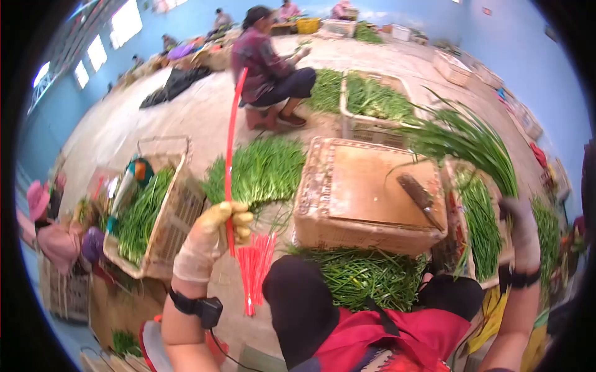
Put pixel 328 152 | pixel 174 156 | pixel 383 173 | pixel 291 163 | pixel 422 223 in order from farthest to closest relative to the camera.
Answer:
pixel 291 163 > pixel 174 156 > pixel 328 152 > pixel 383 173 > pixel 422 223

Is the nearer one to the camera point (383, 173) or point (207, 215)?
point (207, 215)

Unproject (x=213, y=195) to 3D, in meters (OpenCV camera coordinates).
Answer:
(-0.578, 0.049, 1.082)

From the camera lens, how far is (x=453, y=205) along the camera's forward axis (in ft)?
2.290

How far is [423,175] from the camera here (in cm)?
70.0

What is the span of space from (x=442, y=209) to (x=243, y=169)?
3.544 feet

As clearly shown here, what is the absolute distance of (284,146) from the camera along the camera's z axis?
127.4cm

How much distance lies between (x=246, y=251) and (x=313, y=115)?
1.128 m

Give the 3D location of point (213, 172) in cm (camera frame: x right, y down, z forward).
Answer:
(-58.4, -9.6, 109.3)

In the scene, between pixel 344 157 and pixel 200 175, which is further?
pixel 200 175

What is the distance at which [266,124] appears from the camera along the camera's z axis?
1.343 m

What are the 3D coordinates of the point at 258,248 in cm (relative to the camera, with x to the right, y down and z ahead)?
(-24.7, 31.3, 92.4)

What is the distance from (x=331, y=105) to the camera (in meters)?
1.499

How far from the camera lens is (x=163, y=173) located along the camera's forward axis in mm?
863

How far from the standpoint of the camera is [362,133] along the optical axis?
100.2 centimetres

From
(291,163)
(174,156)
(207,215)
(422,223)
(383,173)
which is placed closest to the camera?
(207,215)

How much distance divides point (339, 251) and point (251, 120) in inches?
42.22

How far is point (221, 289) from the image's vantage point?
82.2 cm

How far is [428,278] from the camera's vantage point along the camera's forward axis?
720mm

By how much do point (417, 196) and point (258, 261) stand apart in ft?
2.554

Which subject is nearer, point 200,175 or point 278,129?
point 200,175

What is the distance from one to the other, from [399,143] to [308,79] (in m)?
0.717

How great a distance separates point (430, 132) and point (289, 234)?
2.580 ft
